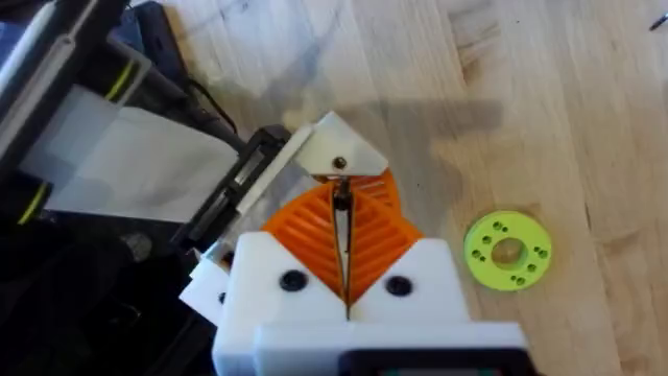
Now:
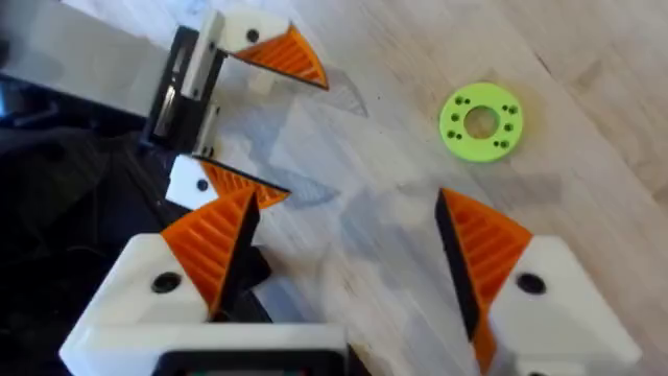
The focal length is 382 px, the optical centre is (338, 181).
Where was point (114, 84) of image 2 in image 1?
[161, 198]
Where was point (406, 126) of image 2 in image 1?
[433, 223]
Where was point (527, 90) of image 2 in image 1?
[561, 234]
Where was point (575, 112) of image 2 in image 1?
[593, 270]
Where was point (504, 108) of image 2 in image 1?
[536, 249]
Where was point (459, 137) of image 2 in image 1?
[482, 259]
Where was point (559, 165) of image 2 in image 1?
[557, 310]
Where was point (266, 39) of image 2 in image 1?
[356, 173]
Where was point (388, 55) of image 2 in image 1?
[445, 146]
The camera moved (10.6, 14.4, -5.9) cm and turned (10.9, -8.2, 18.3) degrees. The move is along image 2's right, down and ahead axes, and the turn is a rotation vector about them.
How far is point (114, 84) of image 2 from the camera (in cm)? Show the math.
Match in image 1: (161, 198)
Lens distortion: small
With the camera's turn undone = (161, 198) rotated by (-10.9, 8.2, -18.3) degrees = (243, 315)
Disparity in y = 315 - 84 = 231 px
Pixels from centre = 315 - 181 = 134 px
Depth = (focal length * move down - pixels from centre * move ahead) / disparity = (382 * 14.4 - 134 * (-5.9)) / 231 = (5500.8 - (-790.6)) / 231 = 6291.4 / 231 = 27.2 cm
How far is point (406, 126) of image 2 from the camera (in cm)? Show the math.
Match in image 1: (433, 223)
Lens distortion: small
With the camera's turn undone = (433, 223) rotated by (-10.9, 8.2, -18.3) degrees = (519, 257)
Disparity in y = 257 - 126 = 131 px
Pixels from centre = 257 - 181 = 76 px
Depth = (focal length * move down - pixels from centre * move ahead) / disparity = (382 * 14.4 - 76 * (-5.9)) / 131 = (5500.8 - (-448.4)) / 131 = 5949.2 / 131 = 45.4 cm
